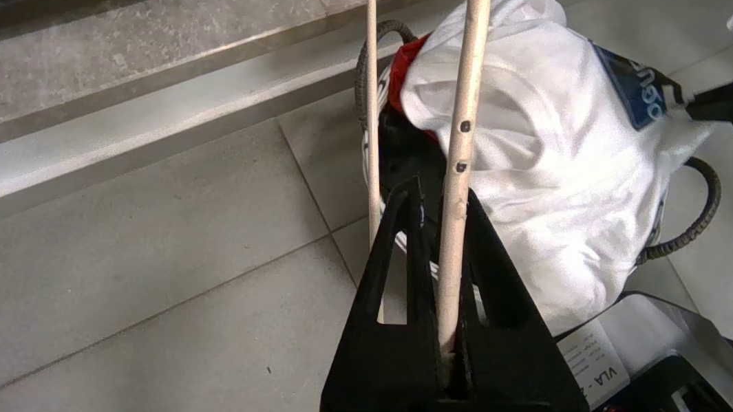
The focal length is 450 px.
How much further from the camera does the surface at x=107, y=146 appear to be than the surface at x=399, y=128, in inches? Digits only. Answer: 7.0
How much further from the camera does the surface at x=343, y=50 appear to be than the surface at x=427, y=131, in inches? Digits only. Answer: 8.5
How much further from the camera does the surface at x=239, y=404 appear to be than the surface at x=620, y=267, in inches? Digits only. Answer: 10.6
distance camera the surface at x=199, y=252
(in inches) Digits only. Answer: 31.1
